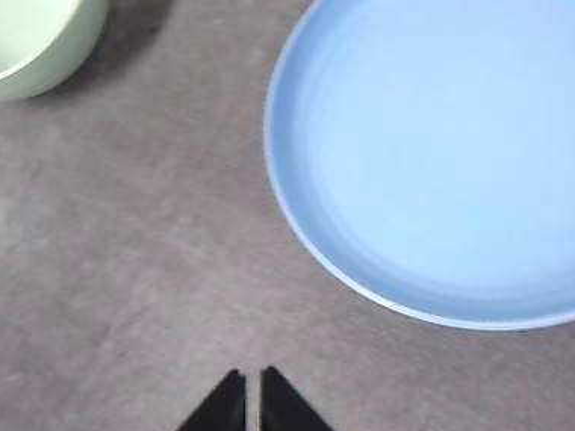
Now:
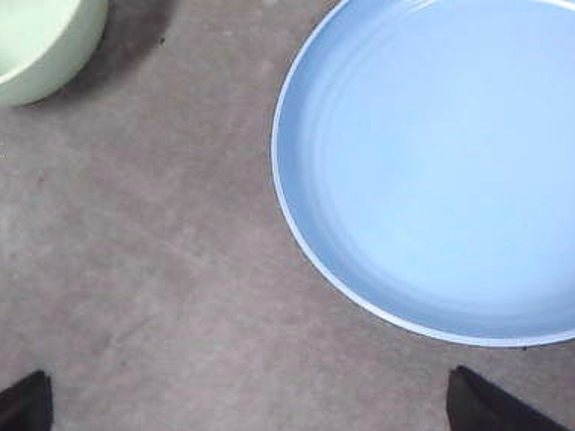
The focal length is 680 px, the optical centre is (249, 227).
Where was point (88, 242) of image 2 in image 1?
[84, 235]
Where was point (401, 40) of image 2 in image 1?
[392, 24]
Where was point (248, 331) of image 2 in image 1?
[246, 320]
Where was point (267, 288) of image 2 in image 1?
[263, 276]
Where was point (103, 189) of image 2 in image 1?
[98, 181]
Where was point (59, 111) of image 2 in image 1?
[52, 103]
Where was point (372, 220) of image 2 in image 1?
[367, 205]
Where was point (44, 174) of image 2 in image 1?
[38, 168]
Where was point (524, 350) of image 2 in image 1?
[523, 333]
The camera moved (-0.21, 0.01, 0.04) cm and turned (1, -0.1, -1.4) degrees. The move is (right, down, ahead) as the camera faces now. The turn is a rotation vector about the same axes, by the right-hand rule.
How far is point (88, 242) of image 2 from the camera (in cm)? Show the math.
In image 1: (84, 235)
Lens distortion: small
Corrected for the turn = (84, 235) rotated by (-1, 0.1, 1.4) degrees = (85, 243)
Disparity in x = 85 - 88 = -3 px, too small to triangulate
Estimated depth ≈ 37.9 cm
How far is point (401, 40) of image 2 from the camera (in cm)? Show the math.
In image 1: (392, 24)
Lens distortion: small
Corrected for the turn = (392, 24) rotated by (-1, 0.1, 1.4) degrees = (397, 40)
Disparity in x = 397 - 401 = -4 px, too small to triangulate
Estimated depth ≈ 35.9 cm
